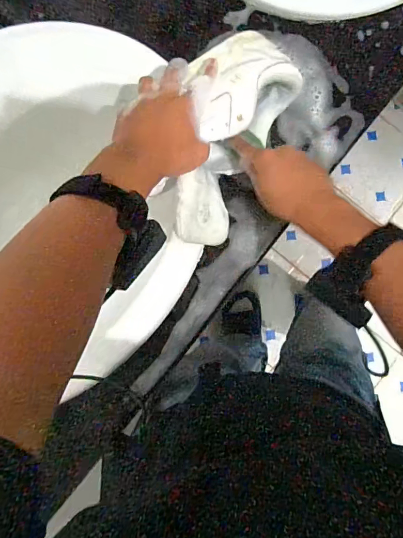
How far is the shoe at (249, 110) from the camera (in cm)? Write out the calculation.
Opposite edges: (272, 42), (175, 233)
Real size across the line of sight ≈ 25.6 cm
Size in the image = √((272 - 175)² + (233 - 42)²) = 214 px
Focal length ≈ 390 px
Distance from the camera = focal length × real size / size in the image = 390 × 25.6 / 214 = 46.7 cm
